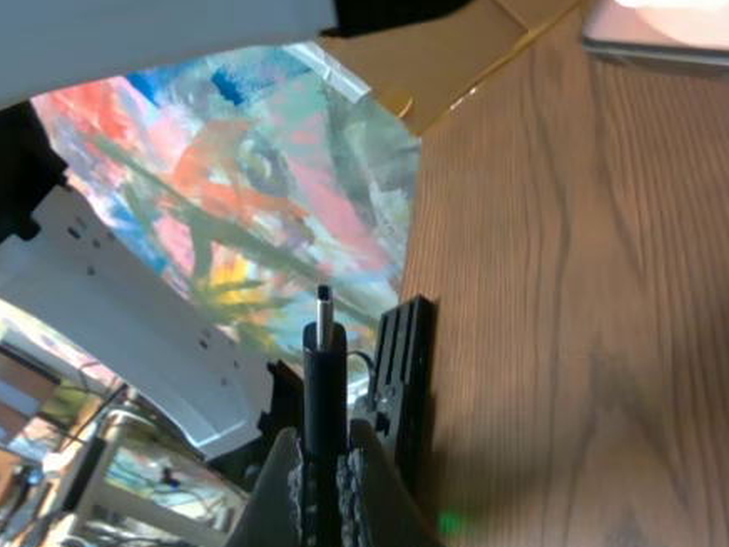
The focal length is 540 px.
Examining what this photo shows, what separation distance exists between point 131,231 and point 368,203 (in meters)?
0.576

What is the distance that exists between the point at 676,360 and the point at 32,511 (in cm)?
207.9

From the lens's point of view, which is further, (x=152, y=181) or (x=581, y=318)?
(x=152, y=181)

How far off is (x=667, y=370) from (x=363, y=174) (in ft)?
2.218

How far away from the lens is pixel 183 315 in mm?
328

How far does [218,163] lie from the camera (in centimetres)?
98.7

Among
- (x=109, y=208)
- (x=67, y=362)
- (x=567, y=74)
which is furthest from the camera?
(x=67, y=362)

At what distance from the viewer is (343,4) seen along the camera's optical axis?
19.0 centimetres

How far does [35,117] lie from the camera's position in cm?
26.9

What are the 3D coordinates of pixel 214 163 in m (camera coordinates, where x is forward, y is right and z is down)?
(0.989, -0.280, -0.206)

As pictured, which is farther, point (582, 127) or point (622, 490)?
point (582, 127)

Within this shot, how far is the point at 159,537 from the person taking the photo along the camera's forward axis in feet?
4.557

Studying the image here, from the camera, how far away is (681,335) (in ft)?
1.143

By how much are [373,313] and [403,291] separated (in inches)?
24.32

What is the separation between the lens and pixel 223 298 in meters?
1.335

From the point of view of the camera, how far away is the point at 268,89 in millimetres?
844

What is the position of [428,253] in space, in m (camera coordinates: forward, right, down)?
(0.638, 0.072, -0.023)

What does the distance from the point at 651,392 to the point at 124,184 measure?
102.6 centimetres

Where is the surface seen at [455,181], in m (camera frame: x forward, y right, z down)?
(0.677, 0.109, -0.113)

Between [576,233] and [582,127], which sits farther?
[582,127]

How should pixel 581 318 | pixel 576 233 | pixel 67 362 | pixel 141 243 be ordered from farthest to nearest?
1. pixel 67 362
2. pixel 141 243
3. pixel 576 233
4. pixel 581 318

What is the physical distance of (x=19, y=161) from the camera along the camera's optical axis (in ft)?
0.825

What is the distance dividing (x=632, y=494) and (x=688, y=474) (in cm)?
3.1
